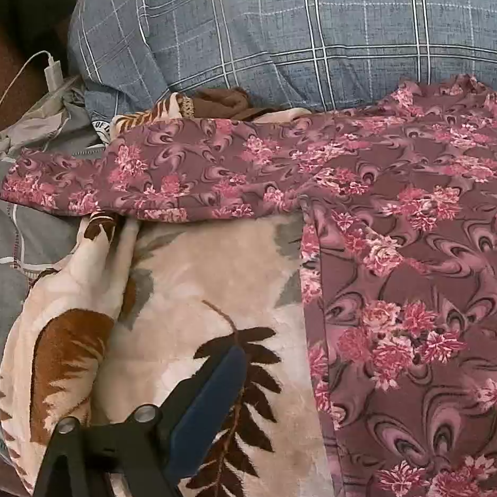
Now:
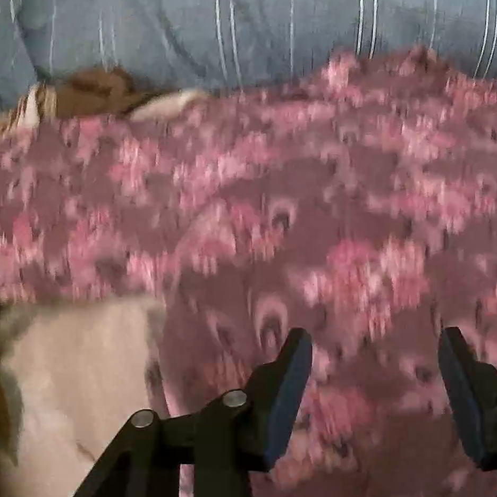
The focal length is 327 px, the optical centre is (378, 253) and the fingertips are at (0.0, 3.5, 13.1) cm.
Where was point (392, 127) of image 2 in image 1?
[443, 131]
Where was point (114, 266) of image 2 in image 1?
[257, 195]
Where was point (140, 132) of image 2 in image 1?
[263, 133]
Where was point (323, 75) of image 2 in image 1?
[394, 97]
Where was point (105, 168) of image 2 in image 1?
[238, 152]
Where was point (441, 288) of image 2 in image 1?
[469, 210]
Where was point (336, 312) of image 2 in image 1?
[402, 219]
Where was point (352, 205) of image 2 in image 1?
[414, 170]
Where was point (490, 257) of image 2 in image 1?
out of view
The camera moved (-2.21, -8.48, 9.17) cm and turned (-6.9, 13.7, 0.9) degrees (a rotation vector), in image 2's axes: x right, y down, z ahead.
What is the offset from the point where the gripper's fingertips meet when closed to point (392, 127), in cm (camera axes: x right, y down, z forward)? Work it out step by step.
Same point in image 1: (443, 131)
Lens distortion: too large to triangulate
Estimated depth ≈ 25.5 cm
Right of the camera ≈ 1.2 cm
Down from the camera ≈ -10.4 cm
From the fingertips = (right, down, depth) − fingertips = (1.2, -10.4, 25.5) − (0.0, 3.5, 13.1) = (1.2, -13.9, 12.4) cm
Would the fingertips close on that exact spot? no
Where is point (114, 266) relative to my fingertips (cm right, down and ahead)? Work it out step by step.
Same point in image 1: (257, 195)
Lens distortion: too large to triangulate
Estimated depth ≈ 14.1 cm
Right of the camera ≈ -15.1 cm
Down from the camera ≈ 0.7 cm
From the fingertips = (right, down, depth) − fingertips = (-15.1, 0.7, 14.1) − (0.0, 3.5, 13.1) = (-15.1, -2.8, 1.0) cm
Would the fingertips close on that exact spot? no
